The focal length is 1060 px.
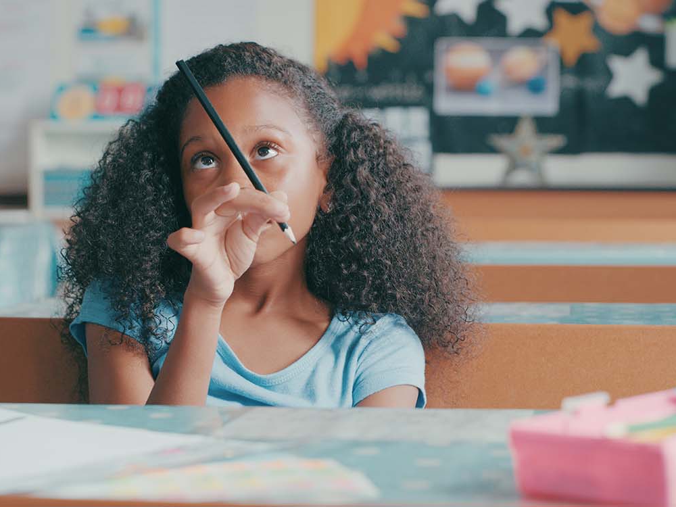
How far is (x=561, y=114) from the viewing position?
200 inches

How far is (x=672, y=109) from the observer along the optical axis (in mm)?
5023

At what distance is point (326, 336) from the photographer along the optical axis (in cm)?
122

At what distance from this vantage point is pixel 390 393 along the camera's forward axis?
44.9 inches

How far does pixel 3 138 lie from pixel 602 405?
204 inches

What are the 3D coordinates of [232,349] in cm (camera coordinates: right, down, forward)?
(-12, 11, 118)

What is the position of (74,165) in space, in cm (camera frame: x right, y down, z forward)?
(-131, -44, 526)

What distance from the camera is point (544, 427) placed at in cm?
49

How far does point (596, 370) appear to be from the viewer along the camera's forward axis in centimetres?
114

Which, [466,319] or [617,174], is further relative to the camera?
[617,174]

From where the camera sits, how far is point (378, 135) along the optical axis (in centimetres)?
136

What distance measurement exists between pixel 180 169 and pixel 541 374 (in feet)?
1.61

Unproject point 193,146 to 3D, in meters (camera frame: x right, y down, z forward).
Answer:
(-0.16, -0.12, 1.15)

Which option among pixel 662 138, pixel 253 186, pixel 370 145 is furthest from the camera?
pixel 662 138

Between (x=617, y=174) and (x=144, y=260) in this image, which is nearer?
(x=144, y=260)

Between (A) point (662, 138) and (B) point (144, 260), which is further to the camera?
(A) point (662, 138)

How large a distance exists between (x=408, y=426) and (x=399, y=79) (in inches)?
182

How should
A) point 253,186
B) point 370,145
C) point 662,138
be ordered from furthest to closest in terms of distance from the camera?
point 662,138, point 370,145, point 253,186

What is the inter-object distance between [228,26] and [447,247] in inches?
161

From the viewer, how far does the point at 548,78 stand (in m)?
5.09

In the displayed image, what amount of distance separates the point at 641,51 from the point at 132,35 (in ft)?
8.22

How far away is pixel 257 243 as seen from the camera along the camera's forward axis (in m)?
1.12

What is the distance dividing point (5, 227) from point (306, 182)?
2.58m
